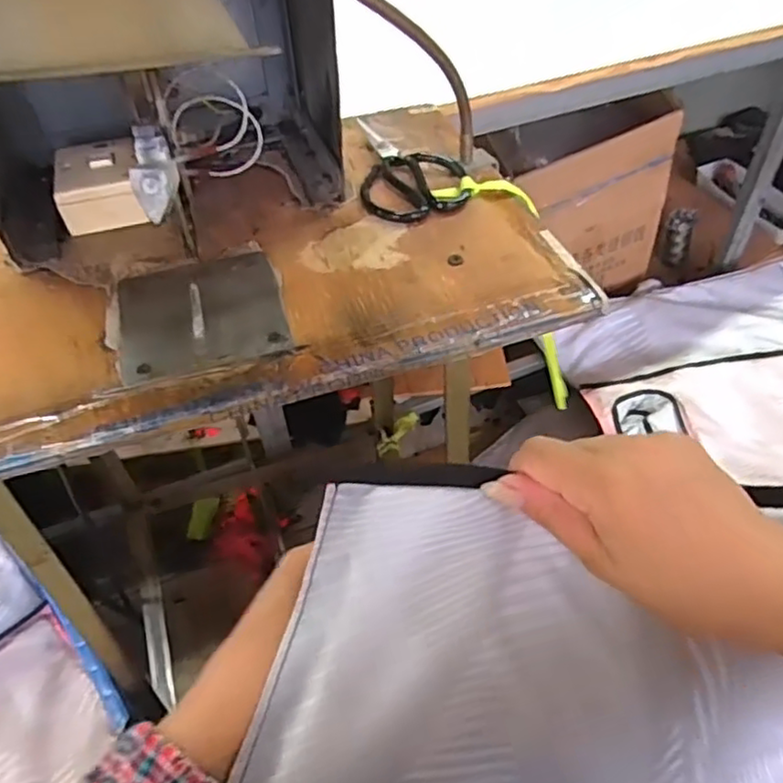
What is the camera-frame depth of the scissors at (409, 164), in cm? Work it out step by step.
Opposite edges: (359, 197), (472, 197)
Real size parallel to the image plane ≈ 11.3 cm
Size in the image = 472 - 359 = 113 px
Focal length ≈ 660 px
Depth = focal length · real size / size in the image = 660 · 11.3 / 113 = 66.0 cm
